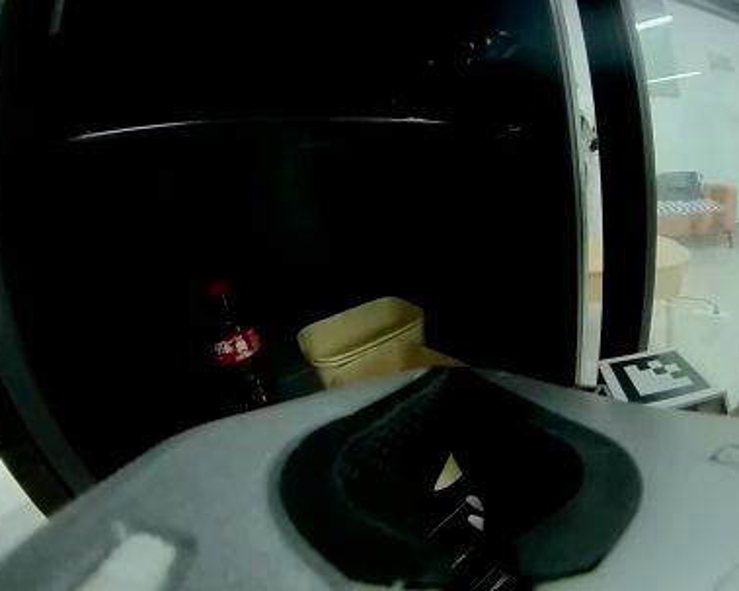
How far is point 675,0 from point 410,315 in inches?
20.58

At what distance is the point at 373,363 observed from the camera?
0.37 metres

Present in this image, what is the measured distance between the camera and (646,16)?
10.8cm

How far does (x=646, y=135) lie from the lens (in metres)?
0.13

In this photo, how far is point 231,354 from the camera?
13.23 inches

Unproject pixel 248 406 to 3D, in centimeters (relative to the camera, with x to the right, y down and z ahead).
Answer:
(-15.7, 14.5, 38.5)

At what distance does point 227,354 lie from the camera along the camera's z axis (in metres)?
0.34

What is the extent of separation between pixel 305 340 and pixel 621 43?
19.27 inches

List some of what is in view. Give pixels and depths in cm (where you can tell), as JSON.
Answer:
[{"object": "cola bottle", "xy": [231, 346], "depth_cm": 33.4}, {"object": "beige container", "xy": [363, 338]}, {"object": "glass fridge door", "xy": [693, 184]}]

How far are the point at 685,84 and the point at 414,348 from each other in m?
0.45

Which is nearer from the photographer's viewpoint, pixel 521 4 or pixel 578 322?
pixel 521 4

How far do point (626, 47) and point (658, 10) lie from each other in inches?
4.00

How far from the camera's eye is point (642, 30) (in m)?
0.12

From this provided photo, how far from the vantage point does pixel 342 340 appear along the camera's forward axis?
470mm

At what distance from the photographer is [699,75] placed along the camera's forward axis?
12.0cm

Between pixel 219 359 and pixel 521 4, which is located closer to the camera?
pixel 521 4

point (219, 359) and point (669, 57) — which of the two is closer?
point (669, 57)

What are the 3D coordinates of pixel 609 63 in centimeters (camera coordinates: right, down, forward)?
(17.4, -17.0, 12.7)
